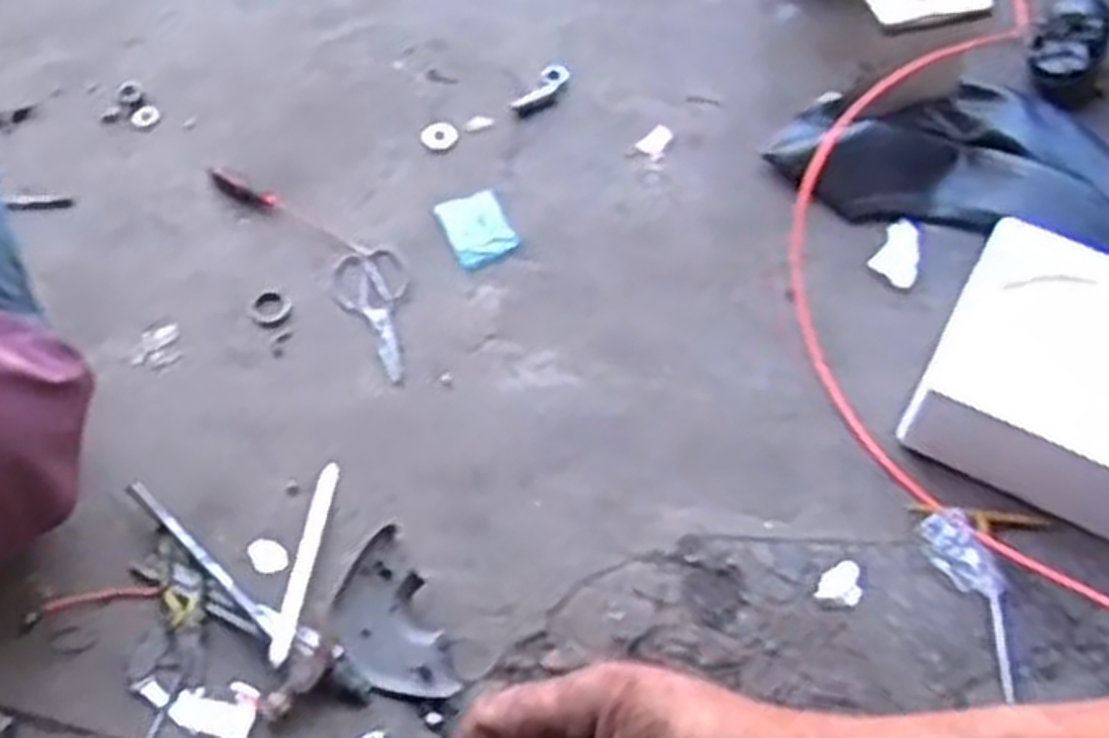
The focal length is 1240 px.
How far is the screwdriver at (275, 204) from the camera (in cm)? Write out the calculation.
Edge pixels: (207, 172), (361, 253)
Real size across the line of sight ≈ 25.5 cm
Size in pixels = √((361 − 207)² + (253 − 172)²) = 174 px
Depth = focal length × real size ÷ size in pixels = 1240 × 25.5 ÷ 174 = 181.7 cm
